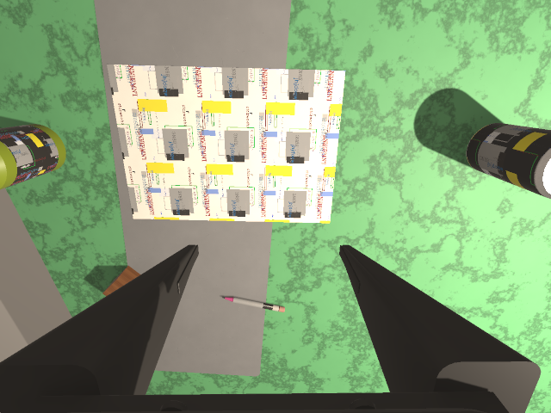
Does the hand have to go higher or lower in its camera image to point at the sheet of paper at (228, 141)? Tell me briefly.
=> Looks like up.
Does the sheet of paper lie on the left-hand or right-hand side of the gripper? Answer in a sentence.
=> It's left for the sheet of paper.
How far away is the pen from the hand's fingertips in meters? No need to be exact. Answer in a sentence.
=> The fingertips are 0.38 m from the pen.
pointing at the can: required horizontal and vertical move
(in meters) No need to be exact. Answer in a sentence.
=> I'd say 0.27 m right and 0.01 m up.
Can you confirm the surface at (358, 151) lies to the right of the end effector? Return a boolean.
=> true
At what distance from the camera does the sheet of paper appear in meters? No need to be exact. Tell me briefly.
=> Maybe 0.40 m.
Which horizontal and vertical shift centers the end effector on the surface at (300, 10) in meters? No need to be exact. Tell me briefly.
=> 0.04 m right and 0.17 m up in the gripper's frame.
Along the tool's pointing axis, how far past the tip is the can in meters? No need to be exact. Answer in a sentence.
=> That'd be 0.19 m.
